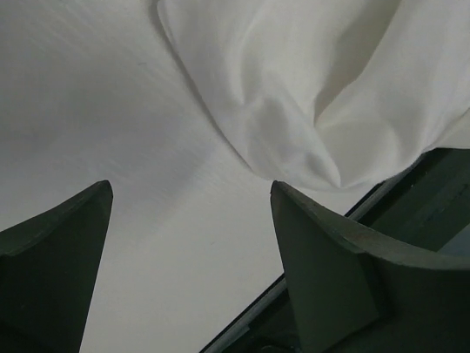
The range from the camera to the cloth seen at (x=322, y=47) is 18.5 cm.
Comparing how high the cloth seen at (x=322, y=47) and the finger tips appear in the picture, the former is higher.
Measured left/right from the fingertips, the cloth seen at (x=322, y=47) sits 7.4 cm right.
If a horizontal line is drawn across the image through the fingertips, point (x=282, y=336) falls below it.
